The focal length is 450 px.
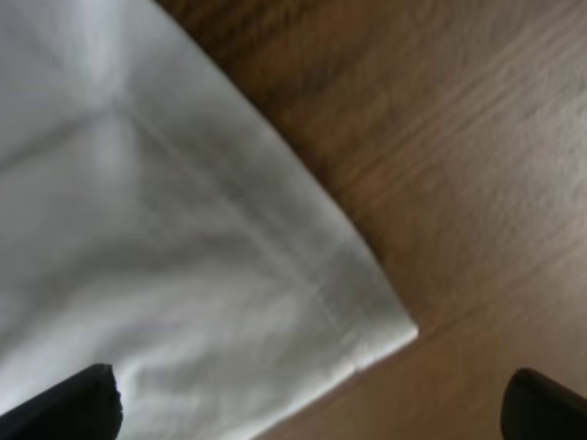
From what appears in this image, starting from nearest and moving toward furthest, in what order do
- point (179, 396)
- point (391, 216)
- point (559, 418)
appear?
point (559, 418) < point (391, 216) < point (179, 396)

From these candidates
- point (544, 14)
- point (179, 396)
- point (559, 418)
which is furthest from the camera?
point (179, 396)

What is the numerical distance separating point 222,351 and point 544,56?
4.44 inches

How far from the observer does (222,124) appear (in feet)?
0.341

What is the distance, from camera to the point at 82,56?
9.8 cm

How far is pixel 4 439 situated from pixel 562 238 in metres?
0.126

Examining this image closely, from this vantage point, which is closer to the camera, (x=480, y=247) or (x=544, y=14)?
(x=544, y=14)

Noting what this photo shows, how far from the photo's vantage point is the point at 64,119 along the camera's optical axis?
0.104m

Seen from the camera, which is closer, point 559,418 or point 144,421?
point 559,418

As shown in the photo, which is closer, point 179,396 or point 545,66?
point 545,66

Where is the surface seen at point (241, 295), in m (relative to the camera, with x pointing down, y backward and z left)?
(0.021, -0.125, 0.014)

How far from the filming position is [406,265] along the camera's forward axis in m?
0.120

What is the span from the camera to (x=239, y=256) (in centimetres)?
12.0

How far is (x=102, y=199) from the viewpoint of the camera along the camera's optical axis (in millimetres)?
112

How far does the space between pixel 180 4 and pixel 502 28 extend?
0.222ft

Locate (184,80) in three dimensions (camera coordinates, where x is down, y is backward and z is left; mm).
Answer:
(-31, -100, 24)

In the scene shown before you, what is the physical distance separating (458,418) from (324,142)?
0.344 feet

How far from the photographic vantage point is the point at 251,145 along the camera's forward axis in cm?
10.6

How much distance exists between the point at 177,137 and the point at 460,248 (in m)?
0.077

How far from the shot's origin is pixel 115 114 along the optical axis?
0.103 m

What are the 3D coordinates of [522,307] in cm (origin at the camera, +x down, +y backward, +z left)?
(2.5, -12.7, -6.6)

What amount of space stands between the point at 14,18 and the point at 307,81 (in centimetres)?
6.1

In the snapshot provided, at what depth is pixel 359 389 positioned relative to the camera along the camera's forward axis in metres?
0.141
